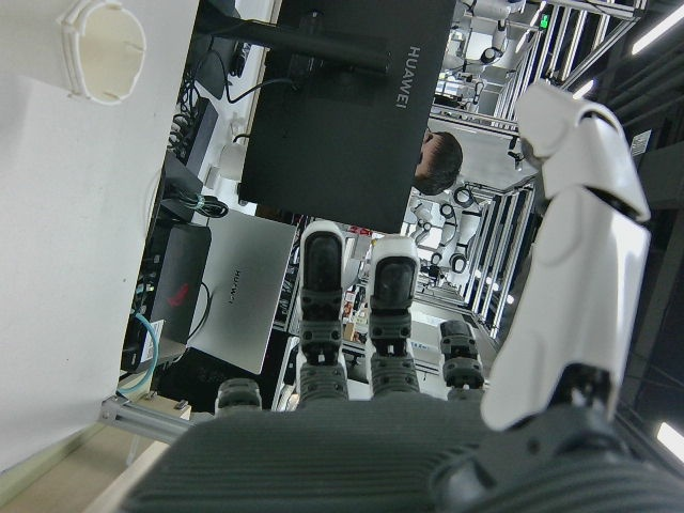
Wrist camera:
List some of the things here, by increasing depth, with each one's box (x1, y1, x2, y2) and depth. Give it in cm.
white plastic cup: [0, 0, 145, 105]; 40.1 cm
black cable: [167, 189, 229, 218]; 86.9 cm
black Huawei monitor: [239, 0, 454, 233]; 87.7 cm
black power strip: [169, 96, 218, 175]; 89.0 cm
silver Huawei laptop: [189, 211, 295, 374]; 104.0 cm

